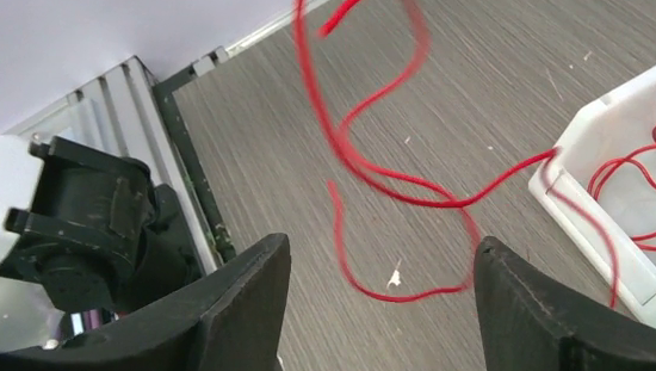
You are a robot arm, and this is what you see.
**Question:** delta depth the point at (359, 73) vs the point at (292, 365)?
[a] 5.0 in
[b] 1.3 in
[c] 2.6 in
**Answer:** [a] 5.0 in

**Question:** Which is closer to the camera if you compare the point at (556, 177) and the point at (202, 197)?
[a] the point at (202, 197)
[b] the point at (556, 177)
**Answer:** [b] the point at (556, 177)

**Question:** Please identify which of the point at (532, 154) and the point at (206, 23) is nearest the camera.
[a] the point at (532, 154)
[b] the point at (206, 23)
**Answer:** [a] the point at (532, 154)

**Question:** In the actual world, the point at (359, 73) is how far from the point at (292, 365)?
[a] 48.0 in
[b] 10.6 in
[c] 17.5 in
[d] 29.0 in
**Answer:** [b] 10.6 in

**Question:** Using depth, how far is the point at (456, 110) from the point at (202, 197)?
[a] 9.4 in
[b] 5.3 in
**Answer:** [a] 9.4 in

